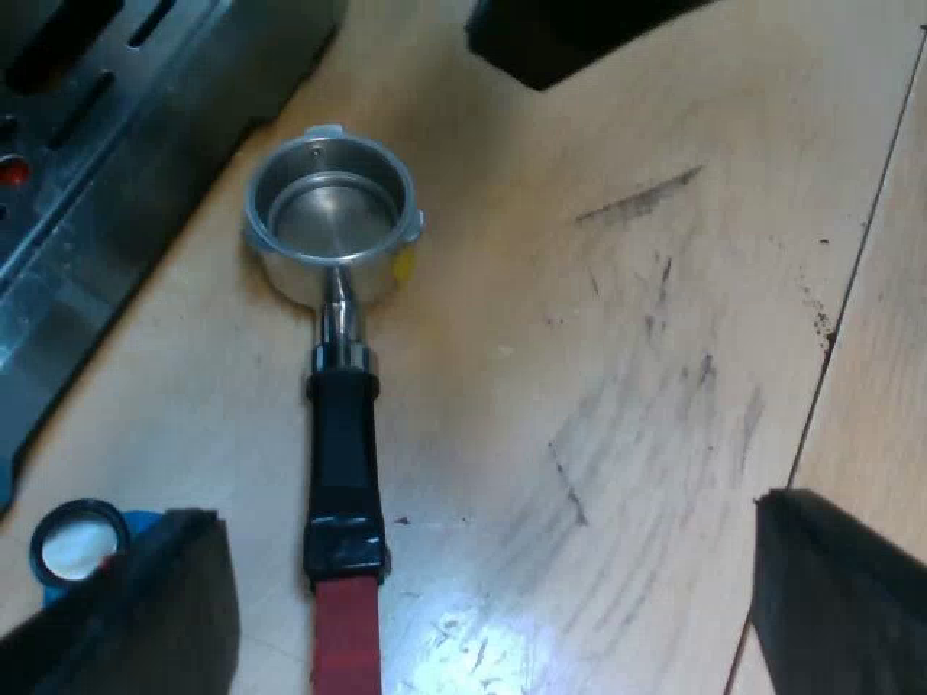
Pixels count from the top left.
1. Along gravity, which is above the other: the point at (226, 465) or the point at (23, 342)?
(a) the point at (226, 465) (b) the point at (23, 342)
(b)
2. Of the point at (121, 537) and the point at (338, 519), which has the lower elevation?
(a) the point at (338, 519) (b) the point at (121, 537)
(a)
